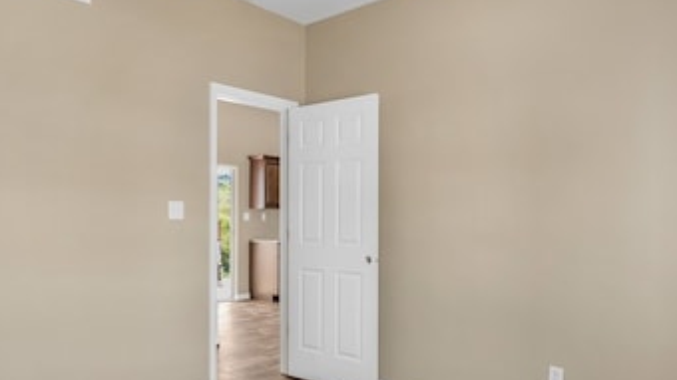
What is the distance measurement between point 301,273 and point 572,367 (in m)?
1.93

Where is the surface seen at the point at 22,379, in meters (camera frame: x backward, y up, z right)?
(-2.59, -1.01, -1.68)

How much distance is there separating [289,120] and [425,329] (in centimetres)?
190

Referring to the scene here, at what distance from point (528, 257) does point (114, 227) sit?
2514mm

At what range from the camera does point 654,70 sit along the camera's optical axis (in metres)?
3.03

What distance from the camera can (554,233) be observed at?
3.31 m

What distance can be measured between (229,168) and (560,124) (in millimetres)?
5485

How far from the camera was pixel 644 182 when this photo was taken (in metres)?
3.04

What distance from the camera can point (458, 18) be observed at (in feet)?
12.1

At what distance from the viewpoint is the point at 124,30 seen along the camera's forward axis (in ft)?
10.4

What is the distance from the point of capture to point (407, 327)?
3.84 metres

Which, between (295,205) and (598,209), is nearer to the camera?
(598,209)

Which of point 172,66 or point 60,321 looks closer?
point 60,321

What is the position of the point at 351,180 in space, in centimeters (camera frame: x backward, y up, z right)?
(-397, 7, 7)

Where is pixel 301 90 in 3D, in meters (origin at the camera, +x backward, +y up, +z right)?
(-4.48, 0.83, -0.34)

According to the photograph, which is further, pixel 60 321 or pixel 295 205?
pixel 295 205

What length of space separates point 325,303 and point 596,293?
180cm

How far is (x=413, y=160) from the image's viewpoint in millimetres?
3875

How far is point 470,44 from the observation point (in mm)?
3642

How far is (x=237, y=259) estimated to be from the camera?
7841 millimetres

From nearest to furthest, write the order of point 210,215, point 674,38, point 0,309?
point 0,309 < point 674,38 < point 210,215

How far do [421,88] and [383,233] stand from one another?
107 cm

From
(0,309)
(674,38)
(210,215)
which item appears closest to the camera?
(0,309)
